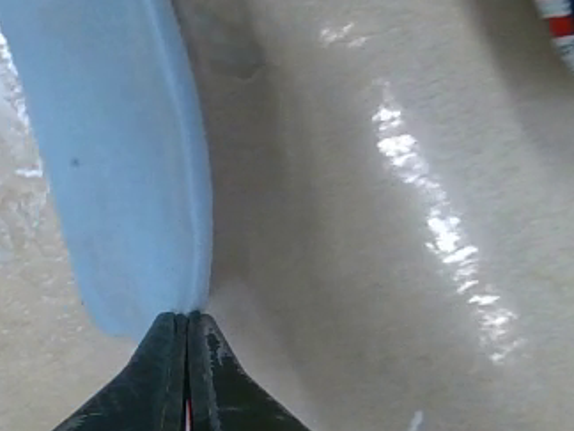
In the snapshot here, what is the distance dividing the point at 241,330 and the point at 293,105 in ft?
0.207

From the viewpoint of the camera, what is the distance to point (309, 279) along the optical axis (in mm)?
192

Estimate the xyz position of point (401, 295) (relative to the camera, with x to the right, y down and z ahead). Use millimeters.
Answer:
(30, 21, 192)

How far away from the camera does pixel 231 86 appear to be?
0.603 feet

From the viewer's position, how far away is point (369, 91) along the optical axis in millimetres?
183

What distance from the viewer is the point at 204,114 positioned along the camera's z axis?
0.608ft

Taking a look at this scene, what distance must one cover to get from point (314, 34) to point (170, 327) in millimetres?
89

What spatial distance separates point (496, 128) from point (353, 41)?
4.2 centimetres

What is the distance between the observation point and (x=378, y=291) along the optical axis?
0.629ft

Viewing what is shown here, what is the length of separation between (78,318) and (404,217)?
0.095 metres

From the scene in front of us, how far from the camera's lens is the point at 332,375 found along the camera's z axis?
0.196 meters

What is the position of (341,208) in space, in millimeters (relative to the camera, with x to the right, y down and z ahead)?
(14, -2, 188)

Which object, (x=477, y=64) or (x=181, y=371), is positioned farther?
(x=477, y=64)

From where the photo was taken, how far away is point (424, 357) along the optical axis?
194 mm

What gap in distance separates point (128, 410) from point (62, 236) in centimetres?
11.1

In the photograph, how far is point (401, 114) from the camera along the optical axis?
184mm

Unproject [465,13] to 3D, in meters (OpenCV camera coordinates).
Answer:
(0.043, -0.049, 0.180)

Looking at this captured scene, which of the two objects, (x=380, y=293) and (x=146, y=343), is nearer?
(x=146, y=343)

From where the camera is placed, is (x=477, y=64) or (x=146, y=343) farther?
(x=477, y=64)

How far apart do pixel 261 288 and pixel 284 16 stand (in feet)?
0.235

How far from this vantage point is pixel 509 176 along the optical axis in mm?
186
